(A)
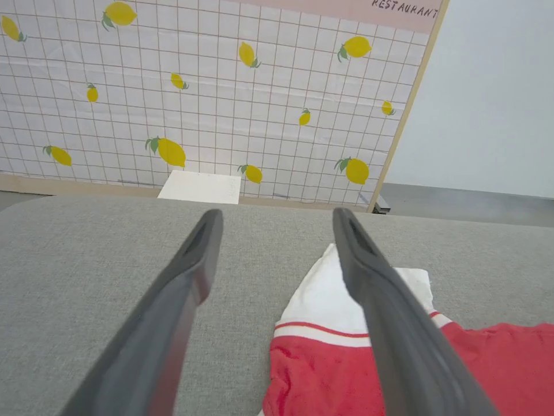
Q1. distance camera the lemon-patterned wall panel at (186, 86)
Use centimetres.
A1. 74.0

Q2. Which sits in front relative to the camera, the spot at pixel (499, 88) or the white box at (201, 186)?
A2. white box at (201, 186)

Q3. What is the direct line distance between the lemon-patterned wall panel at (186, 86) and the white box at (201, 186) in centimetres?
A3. 28.4

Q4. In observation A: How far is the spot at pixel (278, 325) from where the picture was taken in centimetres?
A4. 24.1

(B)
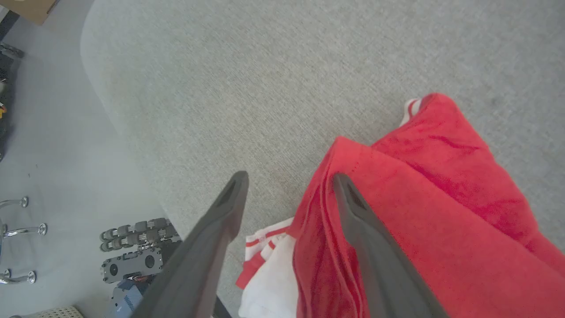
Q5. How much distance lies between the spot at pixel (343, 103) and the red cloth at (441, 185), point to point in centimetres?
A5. 8.0

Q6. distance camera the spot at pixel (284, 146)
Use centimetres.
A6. 16.8

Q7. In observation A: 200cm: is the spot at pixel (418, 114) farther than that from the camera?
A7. No

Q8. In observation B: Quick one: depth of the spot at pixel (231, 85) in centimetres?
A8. 19.2

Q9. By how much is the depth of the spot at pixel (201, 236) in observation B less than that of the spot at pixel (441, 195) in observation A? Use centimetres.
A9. 118.1

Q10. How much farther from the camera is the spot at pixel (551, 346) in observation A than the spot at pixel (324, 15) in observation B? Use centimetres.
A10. 9.0

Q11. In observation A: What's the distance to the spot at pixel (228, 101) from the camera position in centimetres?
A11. 77.3

